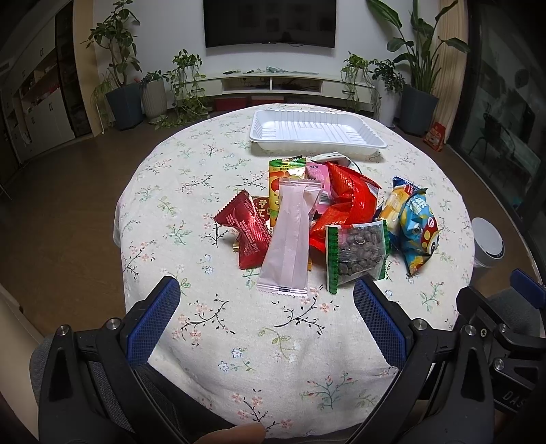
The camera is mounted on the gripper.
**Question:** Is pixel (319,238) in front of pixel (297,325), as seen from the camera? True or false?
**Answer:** false

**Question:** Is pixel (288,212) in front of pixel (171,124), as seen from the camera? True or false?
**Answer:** true

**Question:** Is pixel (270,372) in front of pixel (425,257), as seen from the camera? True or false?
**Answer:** true

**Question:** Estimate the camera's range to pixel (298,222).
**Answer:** roughly 191 mm

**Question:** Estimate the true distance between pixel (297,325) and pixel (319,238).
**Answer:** roughly 84 mm

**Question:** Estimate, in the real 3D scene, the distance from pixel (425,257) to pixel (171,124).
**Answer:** roughly 2191 mm

